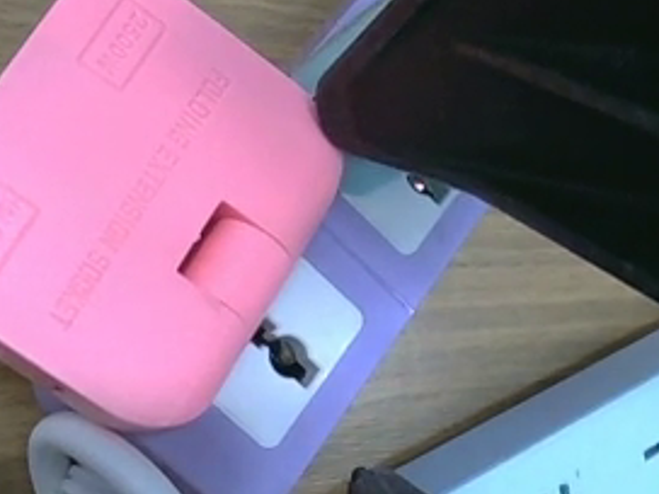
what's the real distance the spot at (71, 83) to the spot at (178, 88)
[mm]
Roughly 17mm
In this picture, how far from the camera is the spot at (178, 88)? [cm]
Roughly 15.5cm
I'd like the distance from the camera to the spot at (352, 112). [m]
Roughly 0.156m
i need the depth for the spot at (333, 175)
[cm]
Roughly 16.6cm
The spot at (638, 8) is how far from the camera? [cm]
Roughly 11.7cm
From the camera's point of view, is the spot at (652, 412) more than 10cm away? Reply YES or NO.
YES
